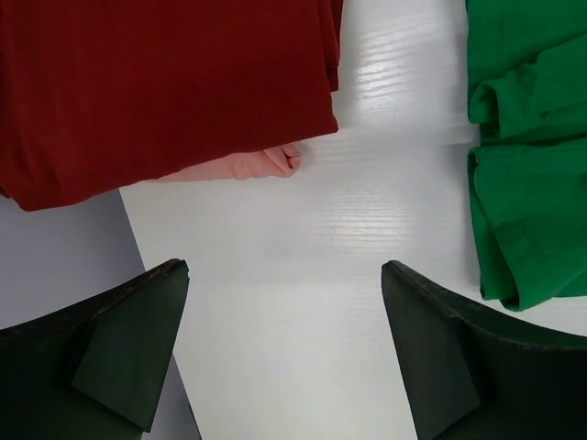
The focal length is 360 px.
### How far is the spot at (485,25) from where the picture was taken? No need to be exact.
0.18 metres

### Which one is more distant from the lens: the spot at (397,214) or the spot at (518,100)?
The spot at (397,214)

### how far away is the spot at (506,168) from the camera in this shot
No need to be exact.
0.18 metres

